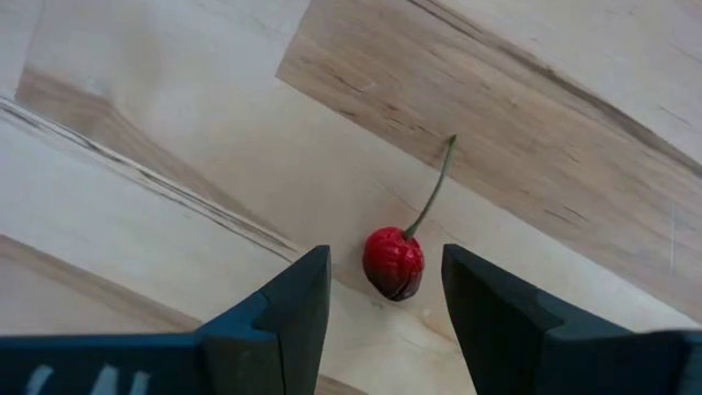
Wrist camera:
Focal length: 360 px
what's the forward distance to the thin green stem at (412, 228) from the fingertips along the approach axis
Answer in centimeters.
0.8 centimeters

